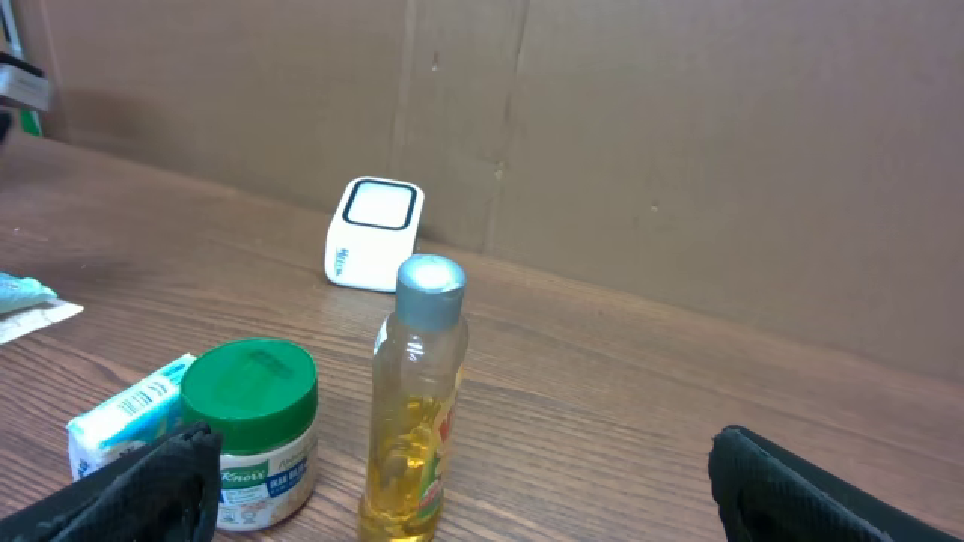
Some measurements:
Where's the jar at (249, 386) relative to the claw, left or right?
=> Left, that's it.
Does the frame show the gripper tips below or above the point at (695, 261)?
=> In the frame, the gripper tips are below the point at (695, 261).
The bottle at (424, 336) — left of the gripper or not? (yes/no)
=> yes
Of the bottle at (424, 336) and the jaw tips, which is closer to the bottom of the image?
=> The jaw tips are closer to the bottom edge than the bottle at (424, 336).
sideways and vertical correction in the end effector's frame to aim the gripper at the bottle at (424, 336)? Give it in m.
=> It's 0.024 meters left and 0.046 meters down in the gripper's frame.
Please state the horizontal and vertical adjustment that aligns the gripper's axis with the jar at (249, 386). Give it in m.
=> The in-plane displacement from the gripper axis to the jar at (249, 386) amounts to 0.116 meters left and 0.085 meters down.
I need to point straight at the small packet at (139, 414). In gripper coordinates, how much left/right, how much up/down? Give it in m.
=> Move 0.182 meters left and 0.108 meters down.
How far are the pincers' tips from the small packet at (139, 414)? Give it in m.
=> About 0.248 meters.
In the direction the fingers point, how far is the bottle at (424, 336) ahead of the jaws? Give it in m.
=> About 0.113 meters.
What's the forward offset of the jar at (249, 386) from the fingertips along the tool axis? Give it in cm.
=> 12.6 centimeters forward.
